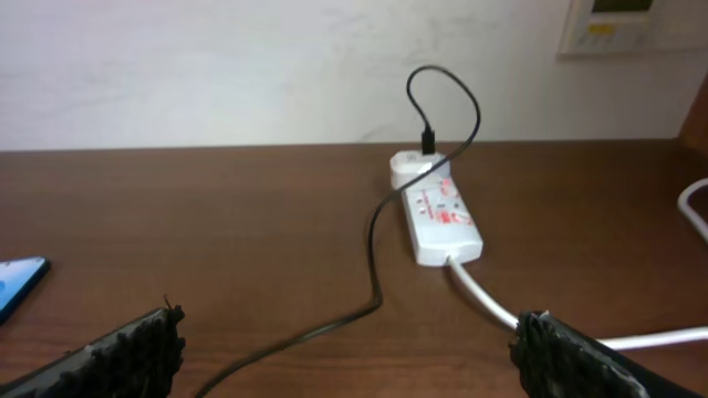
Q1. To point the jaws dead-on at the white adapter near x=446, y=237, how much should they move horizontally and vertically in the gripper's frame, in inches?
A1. Aligning the claw with the white adapter near x=446, y=237 in the end effector's frame takes 4 inches right and 4 inches down.

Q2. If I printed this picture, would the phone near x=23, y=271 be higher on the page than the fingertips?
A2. Yes.

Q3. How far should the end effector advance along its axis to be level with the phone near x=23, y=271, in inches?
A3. The forward offset of the phone near x=23, y=271 from the gripper's fingertips along the gripper's axis is 8 inches.

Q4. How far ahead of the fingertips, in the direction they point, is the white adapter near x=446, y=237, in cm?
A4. Depth-wise, along the approach, the white adapter near x=446, y=237 lies in front of the fingers by 24 centimeters.

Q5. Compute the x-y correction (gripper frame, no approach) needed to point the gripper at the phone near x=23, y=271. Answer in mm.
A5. The alignment correction needed for the phone near x=23, y=271 in the tool frame is 321 millimeters left and 139 millimeters down.

